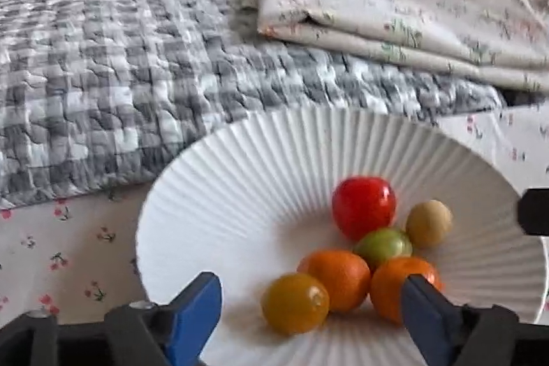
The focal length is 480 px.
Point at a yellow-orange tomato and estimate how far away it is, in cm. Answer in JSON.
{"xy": [294, 302], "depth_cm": 20.3}
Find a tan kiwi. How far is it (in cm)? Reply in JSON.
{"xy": [428, 224], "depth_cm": 25.5}
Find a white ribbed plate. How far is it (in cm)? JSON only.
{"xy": [223, 202], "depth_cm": 27.4}
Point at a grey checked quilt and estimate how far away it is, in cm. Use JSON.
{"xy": [0, 100], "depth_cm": 28.5}
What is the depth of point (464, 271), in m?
0.247
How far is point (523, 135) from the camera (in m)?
0.365
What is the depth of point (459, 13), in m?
0.475
